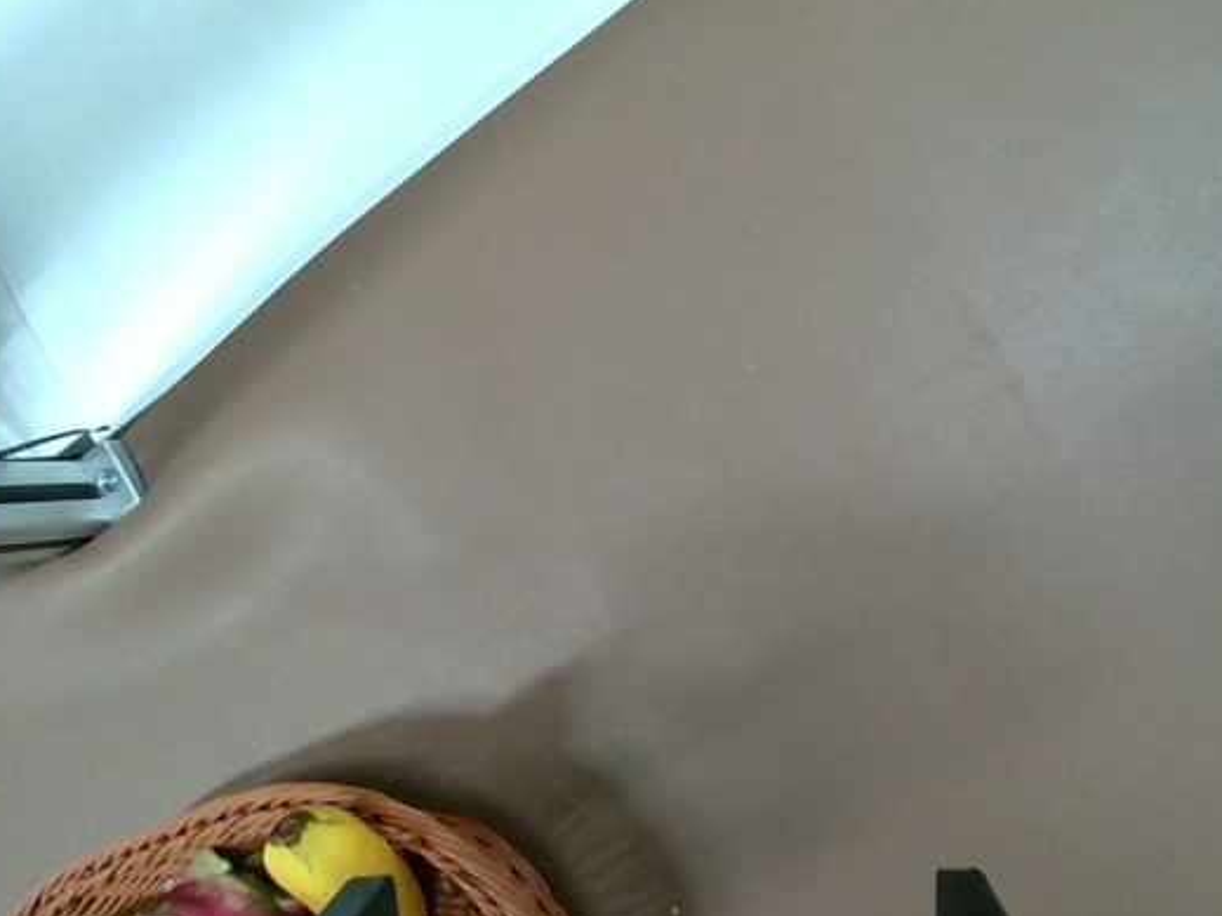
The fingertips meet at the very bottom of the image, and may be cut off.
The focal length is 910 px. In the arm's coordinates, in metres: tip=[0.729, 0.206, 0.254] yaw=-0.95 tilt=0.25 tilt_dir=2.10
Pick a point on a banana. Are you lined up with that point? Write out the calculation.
Banana: at (323, 848)
Where the gripper would land: (842, 635)
Error right in the image ≈ -0.186 m
Error up in the image ≈ -0.068 m
Image right, in the arm's axes = (cos(yaw), sin(yaw)) = (cos(-0.95), sin(-0.95)) = (0.582, -0.813)
Image up, in the arm's axes = (-sin(yaw), cos(yaw)) = (0.813, 0.582)
Move = error right × image right + error up × image up = -0.186 × (0.582, -0.813) + (-0.068) × (0.813, 0.582) = (-0.164, 0.112) m
Goal = tip + move = (0.729, 0.206) + (-0.164, 0.112) = (0.565, 0.318) m
Length of the move = √((-0.164)² + 0.112²) = 0.199 m
Lined up (within 0.02 m)? 0.199 ≥ 0.02, so no
